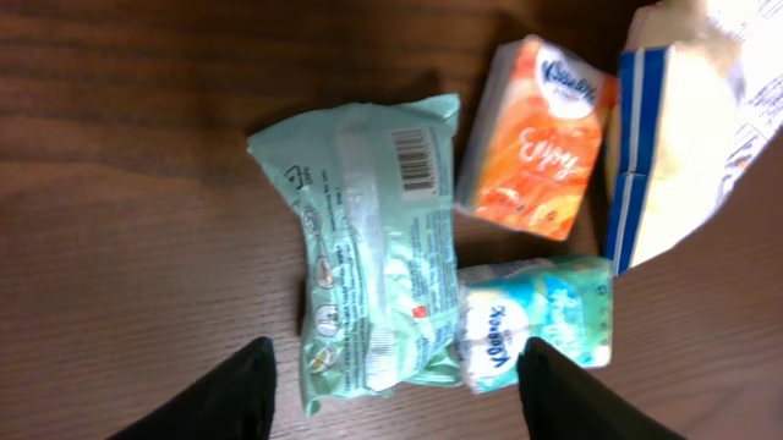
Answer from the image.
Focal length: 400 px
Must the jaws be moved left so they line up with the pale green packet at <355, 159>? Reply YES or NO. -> YES.
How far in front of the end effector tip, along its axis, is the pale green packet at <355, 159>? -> Looks like 65 mm.
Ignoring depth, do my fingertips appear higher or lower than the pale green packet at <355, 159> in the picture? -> In the picture, the fingertips appear lower than the pale green packet at <355, 159>.
